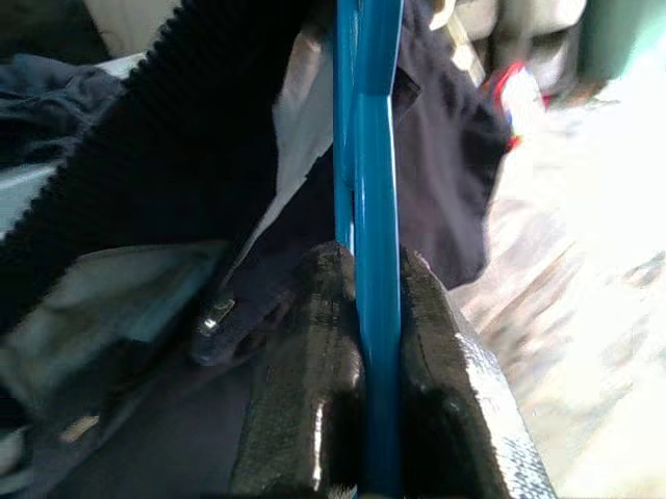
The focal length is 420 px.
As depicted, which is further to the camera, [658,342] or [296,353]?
[658,342]

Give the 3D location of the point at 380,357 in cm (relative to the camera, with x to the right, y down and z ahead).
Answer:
(0.7, 1.7, 6.3)

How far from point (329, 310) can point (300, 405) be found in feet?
0.054

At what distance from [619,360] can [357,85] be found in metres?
1.006

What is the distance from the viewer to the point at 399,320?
0.065 meters

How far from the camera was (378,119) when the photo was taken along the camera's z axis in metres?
0.076

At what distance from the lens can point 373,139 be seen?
0.075 metres

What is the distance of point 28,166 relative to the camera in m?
0.446

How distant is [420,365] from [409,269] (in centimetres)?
2.3

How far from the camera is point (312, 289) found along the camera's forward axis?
72 mm

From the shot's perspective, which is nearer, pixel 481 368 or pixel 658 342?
pixel 481 368

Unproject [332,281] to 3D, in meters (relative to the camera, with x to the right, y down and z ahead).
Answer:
(0.000, 0.006, 0.073)

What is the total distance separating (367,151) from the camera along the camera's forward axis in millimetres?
74

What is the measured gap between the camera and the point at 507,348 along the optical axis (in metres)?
0.892

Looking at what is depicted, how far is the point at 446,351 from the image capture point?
6.0 cm

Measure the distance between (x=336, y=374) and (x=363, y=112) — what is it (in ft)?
0.152

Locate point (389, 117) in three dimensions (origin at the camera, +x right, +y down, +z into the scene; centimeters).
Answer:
(1.1, -2.3, 7.8)

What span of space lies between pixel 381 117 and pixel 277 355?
45 millimetres

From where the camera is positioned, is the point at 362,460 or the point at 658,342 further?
the point at 658,342

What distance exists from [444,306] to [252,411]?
0.034 metres

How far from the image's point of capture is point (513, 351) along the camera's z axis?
88.7cm
